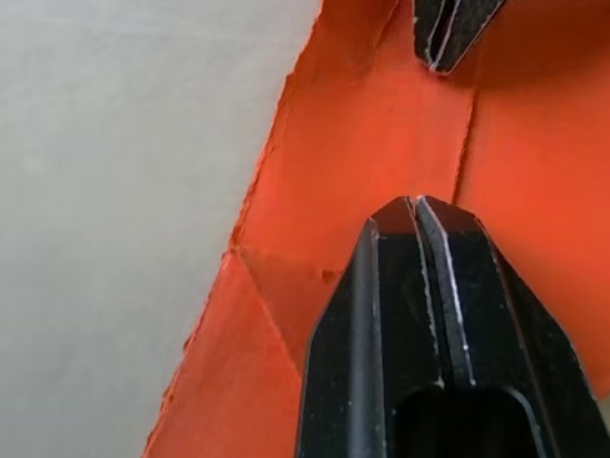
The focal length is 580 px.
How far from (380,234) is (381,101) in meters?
0.043

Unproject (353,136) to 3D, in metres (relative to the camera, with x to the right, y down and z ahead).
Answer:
(0.009, -0.018, 0.110)

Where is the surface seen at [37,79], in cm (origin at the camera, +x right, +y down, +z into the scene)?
(-5.7, -3.2, 12.8)

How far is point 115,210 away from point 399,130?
0.179ft

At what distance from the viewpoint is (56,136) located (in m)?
0.121

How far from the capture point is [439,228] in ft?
0.254

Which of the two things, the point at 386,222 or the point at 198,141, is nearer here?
the point at 386,222

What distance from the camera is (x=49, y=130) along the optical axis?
0.398 ft

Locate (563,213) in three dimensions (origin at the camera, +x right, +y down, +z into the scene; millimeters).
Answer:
(45, -3, 98)

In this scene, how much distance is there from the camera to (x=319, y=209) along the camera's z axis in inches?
4.10

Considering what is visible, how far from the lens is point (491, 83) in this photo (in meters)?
0.112

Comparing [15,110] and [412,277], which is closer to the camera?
[412,277]

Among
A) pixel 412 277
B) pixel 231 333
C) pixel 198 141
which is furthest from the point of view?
pixel 198 141

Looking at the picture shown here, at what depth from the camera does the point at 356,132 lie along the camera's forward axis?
111 millimetres

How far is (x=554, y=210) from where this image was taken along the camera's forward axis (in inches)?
3.87

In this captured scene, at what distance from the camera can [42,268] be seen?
10.8 cm

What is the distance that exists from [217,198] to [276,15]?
0.046 meters

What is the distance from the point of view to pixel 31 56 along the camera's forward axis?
0.131 m

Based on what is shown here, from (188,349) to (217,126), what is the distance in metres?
0.044

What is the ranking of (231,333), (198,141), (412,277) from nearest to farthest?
1. (412,277)
2. (231,333)
3. (198,141)

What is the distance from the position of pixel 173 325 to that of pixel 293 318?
2.0 cm

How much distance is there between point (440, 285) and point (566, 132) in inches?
2.16

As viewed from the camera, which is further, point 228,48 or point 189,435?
point 228,48
